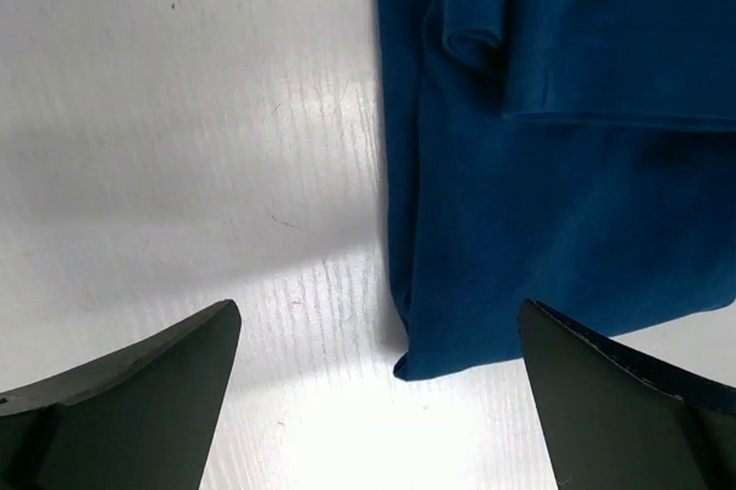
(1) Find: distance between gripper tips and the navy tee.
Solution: Around 94 mm, I'd say.
